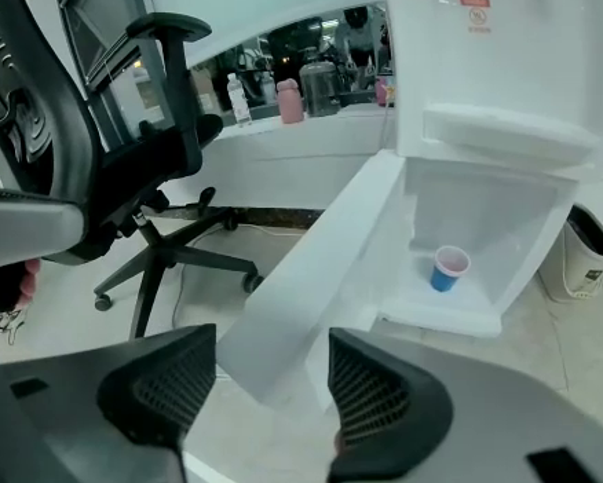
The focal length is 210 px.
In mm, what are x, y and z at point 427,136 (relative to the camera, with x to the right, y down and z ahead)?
(142, -111, 197)

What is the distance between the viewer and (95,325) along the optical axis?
524 millimetres

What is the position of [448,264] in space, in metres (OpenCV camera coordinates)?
(0.307, 0.053, 0.398)

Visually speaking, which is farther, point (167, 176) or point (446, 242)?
point (446, 242)

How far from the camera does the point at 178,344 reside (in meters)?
0.068

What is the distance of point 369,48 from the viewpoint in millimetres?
613

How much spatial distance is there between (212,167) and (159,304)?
1.776 feet

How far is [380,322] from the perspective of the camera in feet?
1.504

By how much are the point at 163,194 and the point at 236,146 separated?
294 millimetres

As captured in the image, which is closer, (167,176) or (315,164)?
(167,176)

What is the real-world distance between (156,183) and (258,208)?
0.471 m

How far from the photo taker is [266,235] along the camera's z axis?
2.594 feet

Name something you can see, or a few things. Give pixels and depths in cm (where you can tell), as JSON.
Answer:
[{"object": "office chair", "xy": [69, 139]}, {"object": "water dispenser", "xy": [510, 43]}, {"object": "small blue cup", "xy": [448, 267], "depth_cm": 39.8}, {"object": "cabinet door", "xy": [317, 263]}]

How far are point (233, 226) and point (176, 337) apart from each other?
2.675 ft

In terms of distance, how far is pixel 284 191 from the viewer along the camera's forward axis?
69.8cm

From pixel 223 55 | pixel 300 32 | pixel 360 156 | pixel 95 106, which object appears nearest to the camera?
pixel 360 156

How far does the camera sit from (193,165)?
374 mm

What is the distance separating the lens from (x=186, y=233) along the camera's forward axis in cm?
66.5
